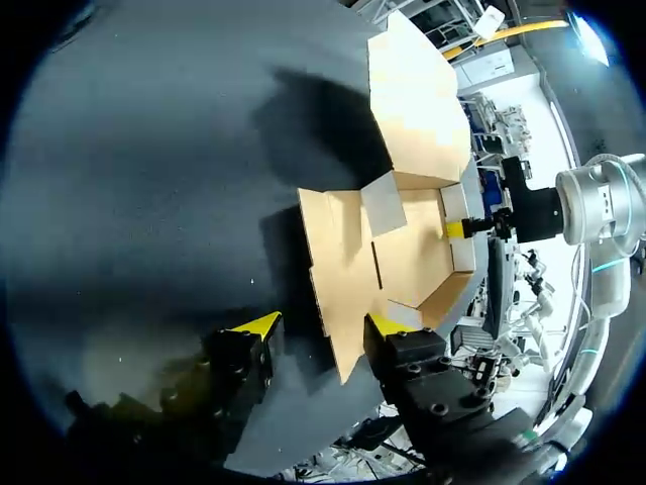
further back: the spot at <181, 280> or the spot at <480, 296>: the spot at <480, 296>
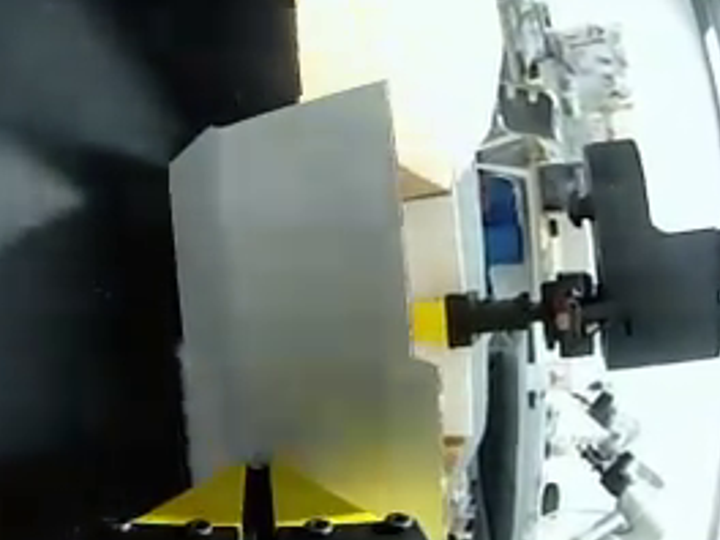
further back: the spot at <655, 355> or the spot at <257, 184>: the spot at <655, 355>
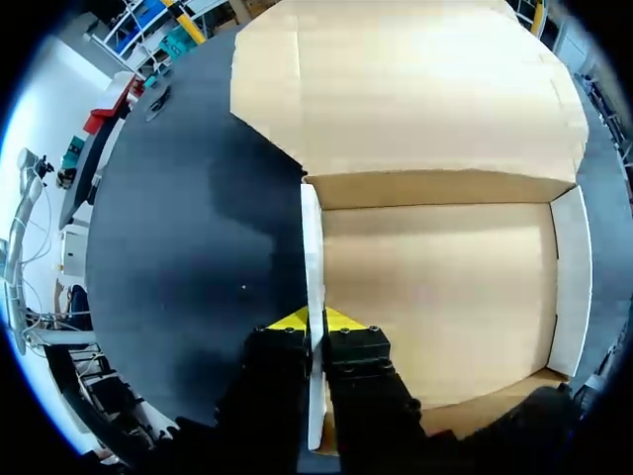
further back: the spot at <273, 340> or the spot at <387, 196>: the spot at <387, 196>
